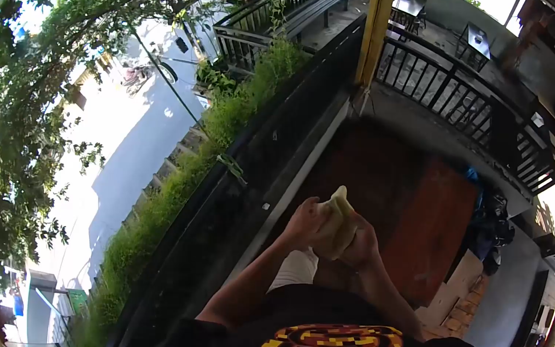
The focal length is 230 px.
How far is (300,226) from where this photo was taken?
1.712 ft

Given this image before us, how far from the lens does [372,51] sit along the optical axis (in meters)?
1.123

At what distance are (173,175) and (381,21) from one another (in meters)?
1.608

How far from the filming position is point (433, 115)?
132.6 centimetres

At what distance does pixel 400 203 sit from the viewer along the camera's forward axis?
1406 millimetres

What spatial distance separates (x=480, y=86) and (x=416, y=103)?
171.7 centimetres

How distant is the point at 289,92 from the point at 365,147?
94.2 centimetres

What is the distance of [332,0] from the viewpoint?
2.909 meters

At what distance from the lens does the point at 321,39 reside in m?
3.218

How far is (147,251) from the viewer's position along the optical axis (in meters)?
1.160

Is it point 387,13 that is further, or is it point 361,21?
point 361,21

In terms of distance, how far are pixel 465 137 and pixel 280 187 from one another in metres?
1.407

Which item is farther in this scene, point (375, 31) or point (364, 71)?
point (364, 71)

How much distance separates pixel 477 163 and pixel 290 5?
2.987 meters

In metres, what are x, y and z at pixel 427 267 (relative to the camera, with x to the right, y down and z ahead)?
(0.941, 0.608, 1.122)

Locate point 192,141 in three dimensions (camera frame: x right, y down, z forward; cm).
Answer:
(-97.2, -36.1, 244.3)

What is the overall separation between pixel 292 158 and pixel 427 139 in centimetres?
94.3

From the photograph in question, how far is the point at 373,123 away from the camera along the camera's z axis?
5.129 feet

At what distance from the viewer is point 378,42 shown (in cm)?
105.7

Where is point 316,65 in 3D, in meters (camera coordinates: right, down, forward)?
(0.183, -0.536, 1.027)

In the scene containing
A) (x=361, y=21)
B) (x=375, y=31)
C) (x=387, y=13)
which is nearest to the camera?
(x=387, y=13)

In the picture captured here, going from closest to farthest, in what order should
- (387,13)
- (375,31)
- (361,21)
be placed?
(387,13) → (375,31) → (361,21)

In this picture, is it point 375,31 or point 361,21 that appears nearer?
point 375,31
